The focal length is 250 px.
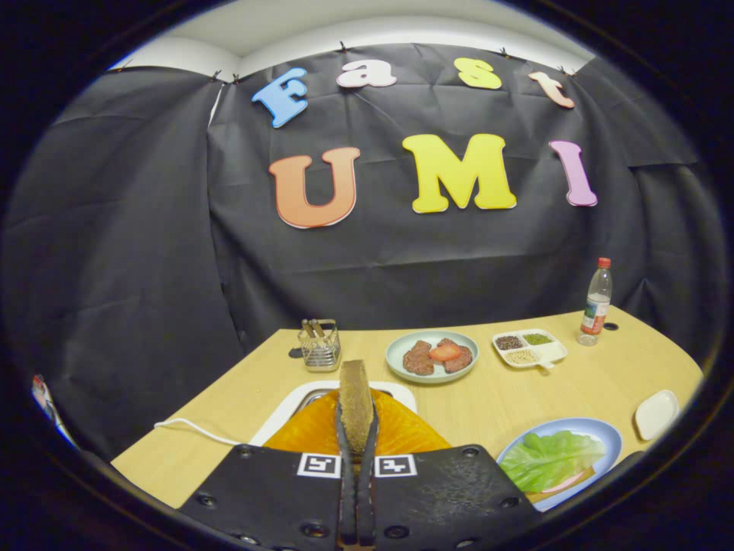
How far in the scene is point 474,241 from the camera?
74.4 cm

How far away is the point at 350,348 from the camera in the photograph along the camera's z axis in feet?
2.053

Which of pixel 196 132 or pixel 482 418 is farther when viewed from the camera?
pixel 196 132

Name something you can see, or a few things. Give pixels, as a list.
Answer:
- blue plate [605,432]

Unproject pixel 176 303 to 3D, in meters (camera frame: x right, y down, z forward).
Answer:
(-0.607, 0.098, 0.602)

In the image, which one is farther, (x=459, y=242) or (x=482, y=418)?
(x=459, y=242)

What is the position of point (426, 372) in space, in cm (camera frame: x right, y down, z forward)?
(12.0, 22.4, 45.2)

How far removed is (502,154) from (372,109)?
0.496 meters

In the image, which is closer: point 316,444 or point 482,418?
point 316,444

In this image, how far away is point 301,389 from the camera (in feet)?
1.354

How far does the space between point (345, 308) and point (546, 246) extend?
0.764 meters

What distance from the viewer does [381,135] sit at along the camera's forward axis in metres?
0.718

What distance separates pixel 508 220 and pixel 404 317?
1.732 feet

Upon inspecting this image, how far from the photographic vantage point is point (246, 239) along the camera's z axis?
784 mm

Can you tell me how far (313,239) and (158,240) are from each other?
1.746 ft

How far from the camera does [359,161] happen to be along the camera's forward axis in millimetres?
751

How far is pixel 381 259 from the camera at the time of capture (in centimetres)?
80.1

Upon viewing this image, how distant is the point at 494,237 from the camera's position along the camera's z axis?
0.729 meters
